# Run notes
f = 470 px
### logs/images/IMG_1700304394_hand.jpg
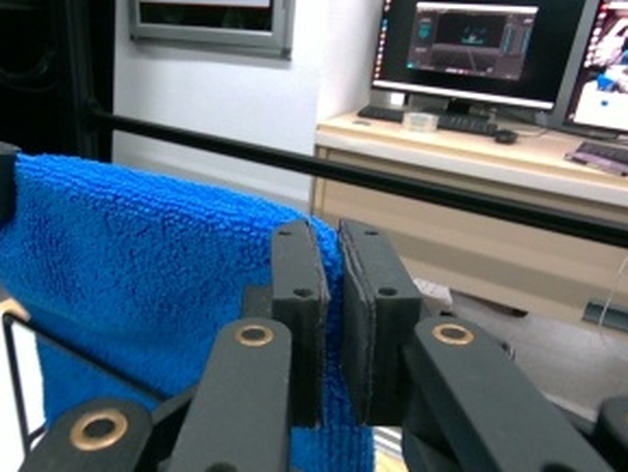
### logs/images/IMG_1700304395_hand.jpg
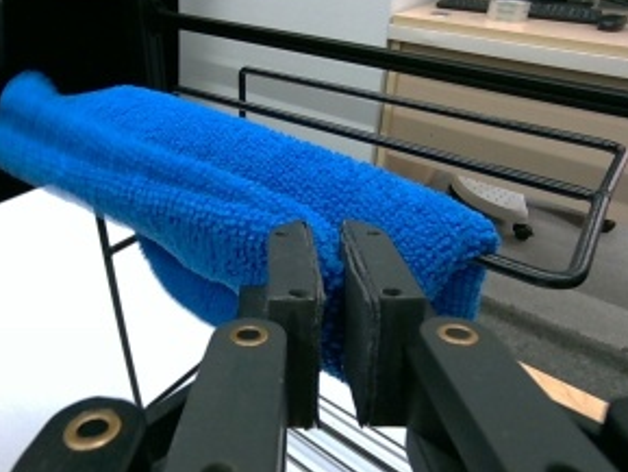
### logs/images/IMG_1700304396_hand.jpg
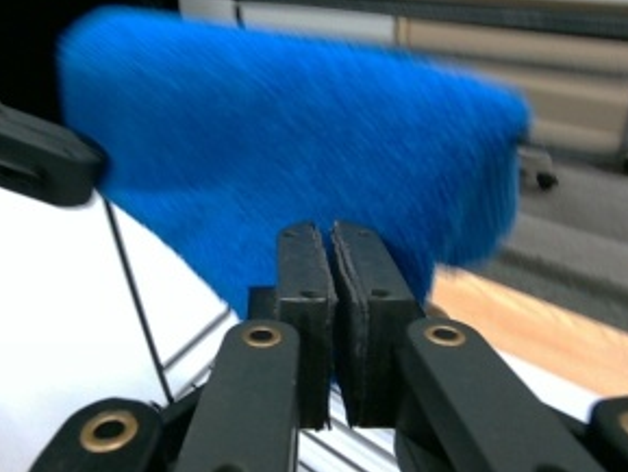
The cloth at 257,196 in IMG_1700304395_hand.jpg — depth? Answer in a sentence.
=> From where the picture was taken, the cloth at 257,196 in IMG_1700304395_hand.jpg is about 0.12 m away.
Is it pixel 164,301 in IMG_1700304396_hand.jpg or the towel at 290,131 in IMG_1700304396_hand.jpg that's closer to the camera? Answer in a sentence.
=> In the comparison between pixel 164,301 in IMG_1700304396_hand.jpg and the towel at 290,131 in IMG_1700304396_hand.jpg, the closer to the camera is the towel at 290,131 in IMG_1700304396_hand.jpg.
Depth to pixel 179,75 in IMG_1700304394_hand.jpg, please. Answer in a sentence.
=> Pixel 179,75 in IMG_1700304394_hand.jpg has a depth from the camera of 1.56 m.
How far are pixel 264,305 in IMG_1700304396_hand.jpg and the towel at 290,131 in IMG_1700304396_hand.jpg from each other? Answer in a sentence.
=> Pixel 264,305 in IMG_1700304396_hand.jpg and the towel at 290,131 in IMG_1700304396_hand.jpg are 0.07 m apart.
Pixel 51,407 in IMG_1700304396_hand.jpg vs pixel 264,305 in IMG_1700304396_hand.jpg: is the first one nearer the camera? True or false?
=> false
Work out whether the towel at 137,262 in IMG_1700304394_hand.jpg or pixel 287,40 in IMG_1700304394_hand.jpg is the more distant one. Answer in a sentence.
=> Of the towel at 137,262 in IMG_1700304394_hand.jpg and pixel 287,40 in IMG_1700304394_hand.jpg, the more distant from the viewpoint is pixel 287,40 in IMG_1700304394_hand.jpg.
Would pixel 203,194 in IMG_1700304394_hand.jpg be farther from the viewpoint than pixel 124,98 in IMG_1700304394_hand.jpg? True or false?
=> false
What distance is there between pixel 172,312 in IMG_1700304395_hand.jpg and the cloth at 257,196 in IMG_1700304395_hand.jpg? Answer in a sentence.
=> The distance separating pixel 172,312 in IMG_1700304395_hand.jpg and the cloth at 257,196 in IMG_1700304395_hand.jpg is roughly 0.38 m.
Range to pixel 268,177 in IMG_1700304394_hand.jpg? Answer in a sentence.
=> From the look of it, pixel 268,177 in IMG_1700304394_hand.jpg is 1.53 m from the camera.
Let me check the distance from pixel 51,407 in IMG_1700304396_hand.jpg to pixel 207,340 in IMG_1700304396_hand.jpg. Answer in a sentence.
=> The Euclidean distance from pixel 51,407 in IMG_1700304396_hand.jpg to pixel 207,340 in IMG_1700304396_hand.jpg measures 0.13 m.
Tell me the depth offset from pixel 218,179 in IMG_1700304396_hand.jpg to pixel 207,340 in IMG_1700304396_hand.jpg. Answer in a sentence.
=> Relative to pixel 218,179 in IMG_1700304396_hand.jpg, pixel 207,340 in IMG_1700304396_hand.jpg is further back by 0.24 m.
